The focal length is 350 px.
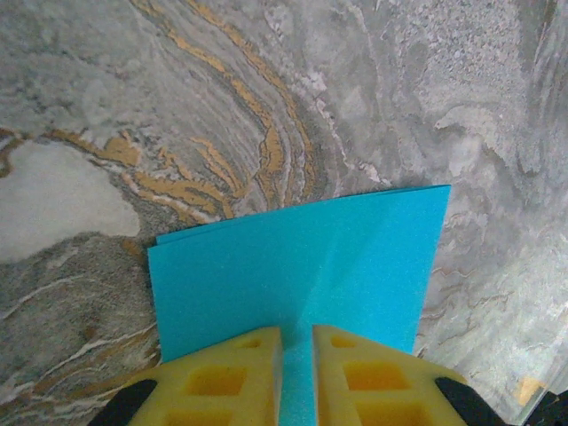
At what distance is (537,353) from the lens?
12.45 inches

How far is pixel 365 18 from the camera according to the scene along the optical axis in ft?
0.28

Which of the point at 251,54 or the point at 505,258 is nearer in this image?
the point at 251,54

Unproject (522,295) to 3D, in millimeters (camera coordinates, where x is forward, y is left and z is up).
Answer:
(236, -160, -56)

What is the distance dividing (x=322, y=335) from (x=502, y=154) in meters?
0.13

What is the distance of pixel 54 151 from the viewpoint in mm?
52

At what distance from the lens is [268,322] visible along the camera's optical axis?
0.291 ft

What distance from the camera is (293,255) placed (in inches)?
3.47

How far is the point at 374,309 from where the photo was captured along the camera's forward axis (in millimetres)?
118

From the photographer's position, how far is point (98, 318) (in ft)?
0.20

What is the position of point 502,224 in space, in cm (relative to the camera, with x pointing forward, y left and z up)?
(17.9, -11.1, -0.6)

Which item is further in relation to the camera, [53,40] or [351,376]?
[351,376]

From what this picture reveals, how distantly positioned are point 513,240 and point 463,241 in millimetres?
66

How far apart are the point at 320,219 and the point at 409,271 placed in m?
0.05

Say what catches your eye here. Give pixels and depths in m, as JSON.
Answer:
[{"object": "paper", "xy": [294, 267], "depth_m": 0.089}]

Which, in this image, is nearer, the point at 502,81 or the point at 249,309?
the point at 249,309

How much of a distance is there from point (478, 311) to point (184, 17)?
7.78 inches

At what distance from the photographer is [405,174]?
112 mm
